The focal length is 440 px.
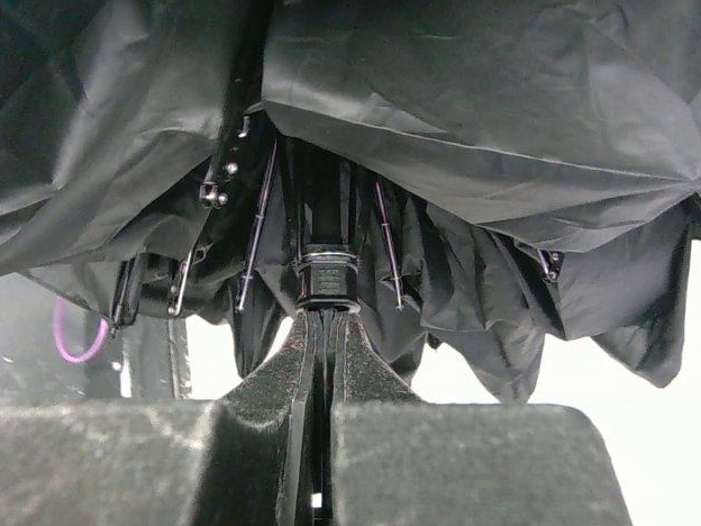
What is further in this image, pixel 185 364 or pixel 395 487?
pixel 185 364

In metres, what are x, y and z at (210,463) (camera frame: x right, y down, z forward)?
(-0.010, 0.015, 0.033)

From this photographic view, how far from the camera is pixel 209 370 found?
0.623 meters

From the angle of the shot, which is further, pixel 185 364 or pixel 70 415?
pixel 185 364

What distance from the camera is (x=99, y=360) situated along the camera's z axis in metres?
0.643

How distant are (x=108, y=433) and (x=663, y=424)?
2.189ft

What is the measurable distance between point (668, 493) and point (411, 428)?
0.636m

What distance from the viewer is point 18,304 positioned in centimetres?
70.9

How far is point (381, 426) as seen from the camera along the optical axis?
3.3 cm

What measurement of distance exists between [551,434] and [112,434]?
3.3 cm

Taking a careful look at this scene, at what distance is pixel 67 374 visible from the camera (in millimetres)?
636

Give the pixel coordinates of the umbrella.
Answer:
(461, 117)

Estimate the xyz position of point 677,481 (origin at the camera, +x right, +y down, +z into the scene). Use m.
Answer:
(0.377, 0.252, 0.500)

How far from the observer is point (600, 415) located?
54.4 centimetres

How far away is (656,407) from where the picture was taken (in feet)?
1.781

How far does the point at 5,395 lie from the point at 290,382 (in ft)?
2.445

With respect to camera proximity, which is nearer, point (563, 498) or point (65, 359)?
point (563, 498)

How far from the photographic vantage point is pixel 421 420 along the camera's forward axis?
3.3 cm
